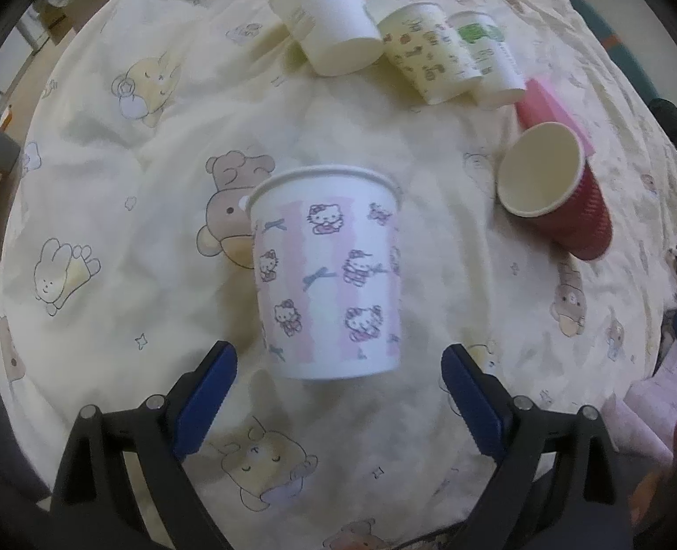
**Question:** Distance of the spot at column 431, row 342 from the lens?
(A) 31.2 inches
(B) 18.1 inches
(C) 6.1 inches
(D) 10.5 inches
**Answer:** C

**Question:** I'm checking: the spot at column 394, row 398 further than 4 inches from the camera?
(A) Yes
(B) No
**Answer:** A

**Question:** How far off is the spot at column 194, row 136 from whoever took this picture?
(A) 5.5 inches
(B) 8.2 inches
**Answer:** A

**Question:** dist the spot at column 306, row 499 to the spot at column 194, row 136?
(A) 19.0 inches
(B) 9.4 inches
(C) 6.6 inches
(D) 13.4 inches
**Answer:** B

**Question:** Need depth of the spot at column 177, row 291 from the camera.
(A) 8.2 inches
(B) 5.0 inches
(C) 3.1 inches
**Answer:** B

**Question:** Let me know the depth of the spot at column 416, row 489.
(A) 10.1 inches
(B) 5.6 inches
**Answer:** B

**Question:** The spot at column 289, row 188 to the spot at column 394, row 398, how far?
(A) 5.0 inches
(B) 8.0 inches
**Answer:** A

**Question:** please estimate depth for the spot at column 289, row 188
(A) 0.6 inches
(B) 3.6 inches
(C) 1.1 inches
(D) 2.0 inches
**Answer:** B

